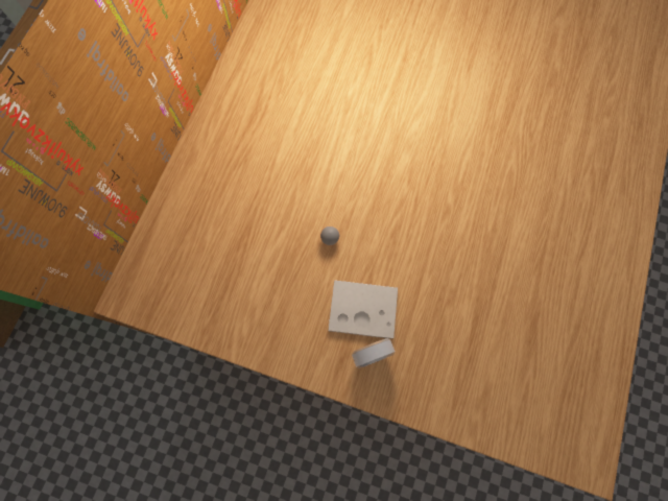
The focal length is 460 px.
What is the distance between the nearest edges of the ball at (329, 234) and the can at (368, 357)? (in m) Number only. 0.235
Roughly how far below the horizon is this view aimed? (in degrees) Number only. 74
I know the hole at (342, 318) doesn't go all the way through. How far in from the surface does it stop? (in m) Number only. 0.008
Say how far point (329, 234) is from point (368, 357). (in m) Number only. 0.280
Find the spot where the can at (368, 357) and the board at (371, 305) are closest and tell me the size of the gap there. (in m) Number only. 0.011
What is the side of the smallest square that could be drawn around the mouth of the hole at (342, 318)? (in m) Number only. 0.022
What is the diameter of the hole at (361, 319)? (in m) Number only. 0.036
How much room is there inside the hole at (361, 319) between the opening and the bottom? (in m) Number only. 0.009
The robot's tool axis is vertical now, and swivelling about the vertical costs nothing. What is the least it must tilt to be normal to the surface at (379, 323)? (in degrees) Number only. 0
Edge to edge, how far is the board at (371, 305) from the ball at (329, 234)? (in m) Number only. 0.079
